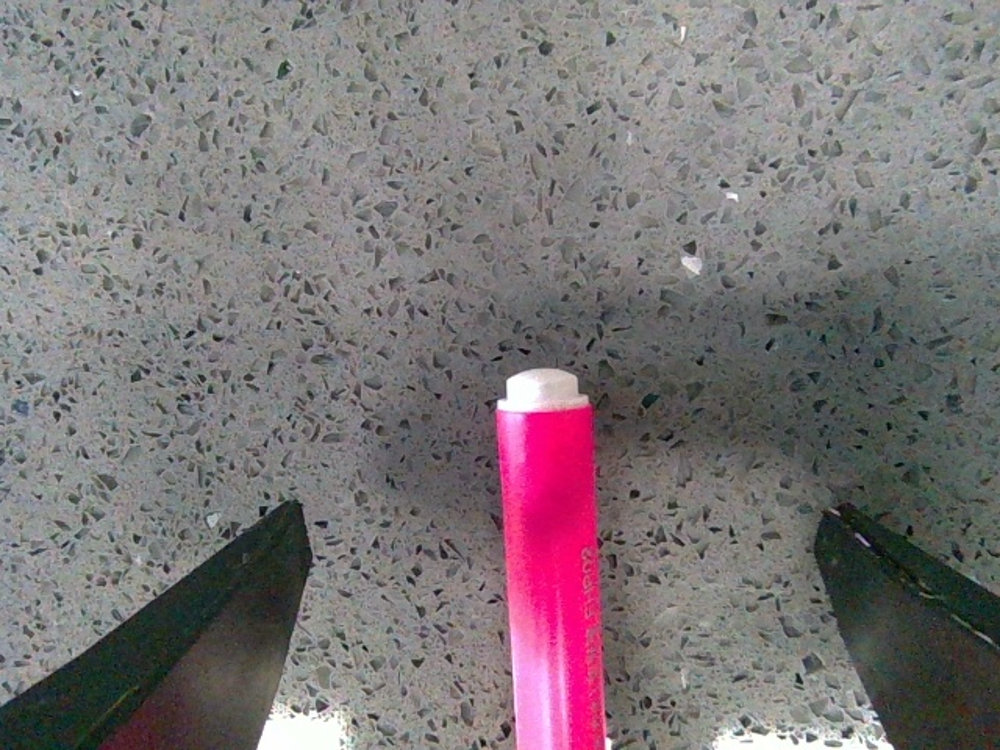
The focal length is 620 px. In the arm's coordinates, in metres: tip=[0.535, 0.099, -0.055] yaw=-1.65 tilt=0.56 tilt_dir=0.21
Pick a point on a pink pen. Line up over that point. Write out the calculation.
Pink pen: pixel (552, 563)
Going straight down, the gripper lands at: (549, 522)
Error right in the image ≈ 0.000 m
Error up in the image ≈ -0.006 m
Image right, in the arm's axes = (cos(yaw), sin(yaw)) = (cos(-1.65), sin(-1.65)) = (-0.079, -0.997)
Image up, in the arm's axes = (-sin(yaw), cos(yaw)) = (0.997, -0.079)
Move = error right × image right + error up × image up = 0.000 × (-0.079, -0.997) + (-0.006) × (0.997, -0.079) = (-0.006, 0.000) m
New position = tip + move = (0.535, 0.099) + (-0.006, 0.000) = (0.529, 0.099) m
Distance to move = √((-0.006)² + 0.000²) = 0.006 m
Already lined up (within 0.02 m)? 0.006 < 0.02, so yes
